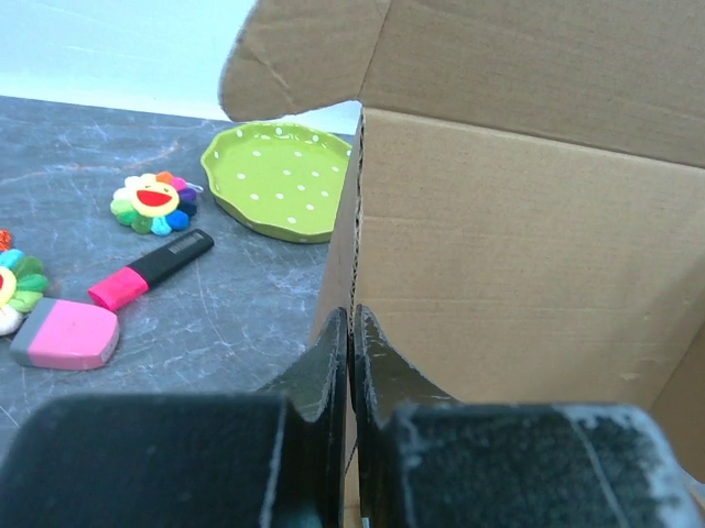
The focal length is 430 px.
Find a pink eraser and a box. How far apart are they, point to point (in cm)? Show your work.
Pink eraser: pixel (64, 334), depth ≈ 27.6 cm
Box: pixel (520, 233), depth ≈ 19.5 cm
Difference across the image ≈ 27.0 cm
Depth difference = 27.6 - 19.5 = 8.1 cm
Distance = √(difference across the image² + depth difference²) = √(27.0² + 8.1²) = 28.2 cm
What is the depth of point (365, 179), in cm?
16.3
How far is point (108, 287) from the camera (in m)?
0.314
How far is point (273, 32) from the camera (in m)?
0.113
